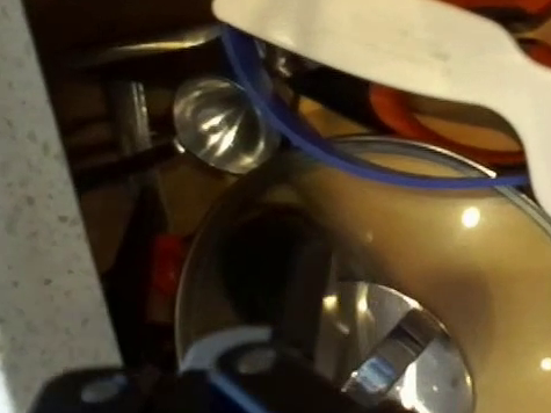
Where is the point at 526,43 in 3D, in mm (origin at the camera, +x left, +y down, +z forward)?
(-79, -52, 260)

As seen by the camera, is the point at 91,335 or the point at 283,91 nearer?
the point at 91,335

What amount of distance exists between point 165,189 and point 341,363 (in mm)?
97

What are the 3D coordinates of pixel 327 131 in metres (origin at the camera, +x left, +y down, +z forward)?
(-0.020, -0.028, 0.313)

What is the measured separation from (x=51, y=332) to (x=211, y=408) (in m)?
0.100

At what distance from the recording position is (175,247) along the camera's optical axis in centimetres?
34.6

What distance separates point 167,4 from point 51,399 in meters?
0.221

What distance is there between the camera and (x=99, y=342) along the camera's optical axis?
0.716 feet

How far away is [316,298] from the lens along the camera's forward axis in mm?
137

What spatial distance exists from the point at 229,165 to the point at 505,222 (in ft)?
0.342

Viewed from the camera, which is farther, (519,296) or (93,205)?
(93,205)

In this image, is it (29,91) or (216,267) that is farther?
(216,267)

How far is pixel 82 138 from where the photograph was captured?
340 mm

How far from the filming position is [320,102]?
30.3cm

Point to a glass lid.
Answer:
(514, 308)

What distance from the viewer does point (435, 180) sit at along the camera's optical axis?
28.5cm

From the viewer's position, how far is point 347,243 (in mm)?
314

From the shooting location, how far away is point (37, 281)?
205 mm
